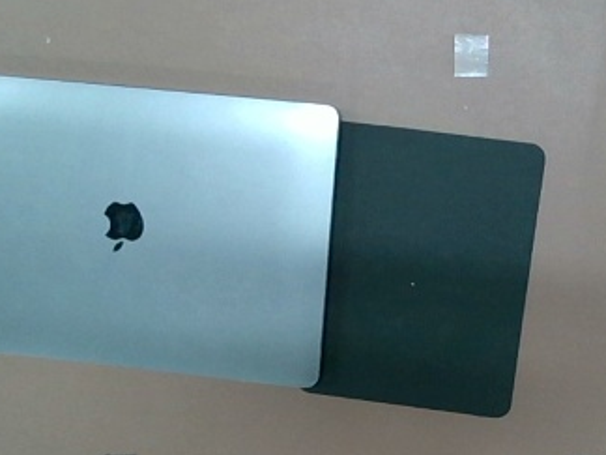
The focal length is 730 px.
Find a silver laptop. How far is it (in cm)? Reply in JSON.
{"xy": [122, 225], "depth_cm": 53.8}
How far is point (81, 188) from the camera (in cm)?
53.6
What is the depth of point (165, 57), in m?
0.533
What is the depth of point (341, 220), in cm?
53.6
